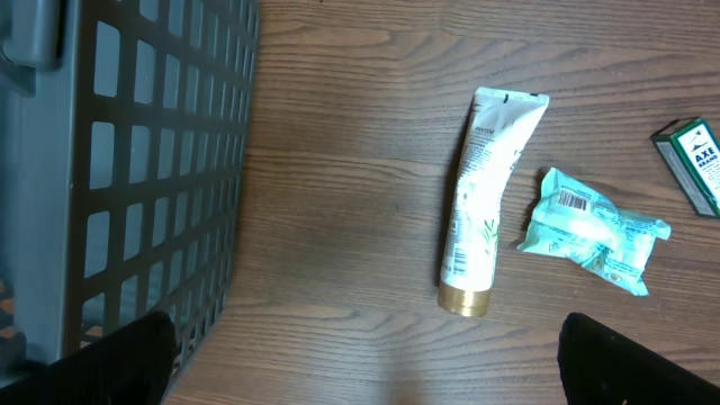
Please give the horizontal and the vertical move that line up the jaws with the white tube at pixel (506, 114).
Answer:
Right: 12.4 centimetres / up: 0.4 centimetres.
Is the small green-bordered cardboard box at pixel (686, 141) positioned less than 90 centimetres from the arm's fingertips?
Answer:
Yes.
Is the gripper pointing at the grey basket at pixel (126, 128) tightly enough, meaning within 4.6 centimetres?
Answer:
No.
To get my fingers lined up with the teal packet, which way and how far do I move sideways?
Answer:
Right: 20.2 centimetres.
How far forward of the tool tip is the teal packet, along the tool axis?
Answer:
20.7 centimetres.
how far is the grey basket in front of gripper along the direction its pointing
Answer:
8.2 centimetres.
